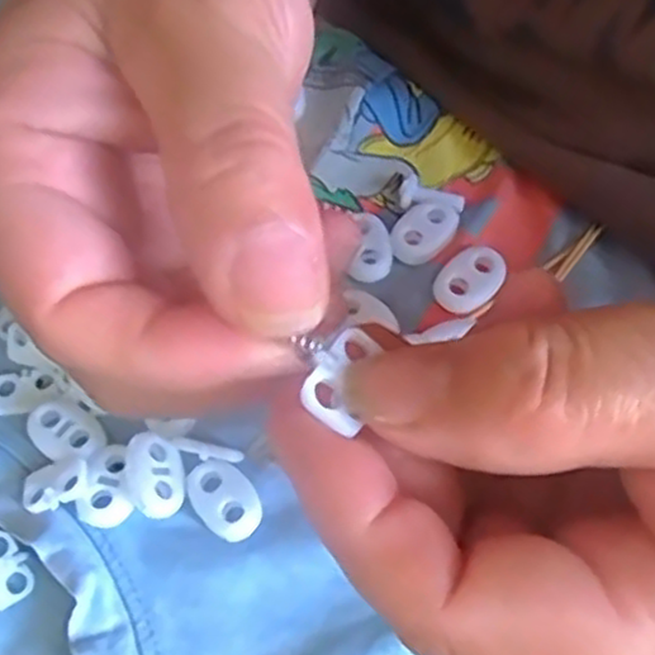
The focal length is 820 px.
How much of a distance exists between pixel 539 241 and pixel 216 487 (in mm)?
116

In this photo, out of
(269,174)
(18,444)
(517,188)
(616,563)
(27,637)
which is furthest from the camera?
(517,188)

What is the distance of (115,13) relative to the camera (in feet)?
0.463

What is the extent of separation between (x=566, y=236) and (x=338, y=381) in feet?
0.435

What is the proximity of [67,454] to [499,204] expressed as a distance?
142 millimetres

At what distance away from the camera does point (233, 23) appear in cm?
13.8

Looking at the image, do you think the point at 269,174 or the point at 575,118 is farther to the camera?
the point at 575,118

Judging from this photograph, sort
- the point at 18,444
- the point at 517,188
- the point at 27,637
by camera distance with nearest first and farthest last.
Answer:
the point at 27,637 < the point at 18,444 < the point at 517,188

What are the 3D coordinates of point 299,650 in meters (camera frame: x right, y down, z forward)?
(-0.007, 0.076, 0.188)

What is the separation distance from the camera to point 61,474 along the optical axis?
205 millimetres

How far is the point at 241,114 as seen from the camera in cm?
13.1

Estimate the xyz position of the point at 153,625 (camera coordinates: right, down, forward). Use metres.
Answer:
(-0.042, 0.072, 0.192)

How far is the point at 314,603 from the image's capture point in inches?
7.63

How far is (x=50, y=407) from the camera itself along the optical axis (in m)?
0.216

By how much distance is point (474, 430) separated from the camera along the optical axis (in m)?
0.120

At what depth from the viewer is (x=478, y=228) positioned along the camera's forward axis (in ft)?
0.792

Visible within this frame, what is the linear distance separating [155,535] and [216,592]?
0.074 ft

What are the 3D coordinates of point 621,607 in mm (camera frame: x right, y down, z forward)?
(38, 36, 103)

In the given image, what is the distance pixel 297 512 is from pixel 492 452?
3.72 inches

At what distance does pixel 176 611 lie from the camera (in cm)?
19.4

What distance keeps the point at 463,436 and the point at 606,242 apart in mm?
137

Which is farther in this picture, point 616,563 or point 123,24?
point 123,24

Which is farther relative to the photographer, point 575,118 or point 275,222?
point 575,118
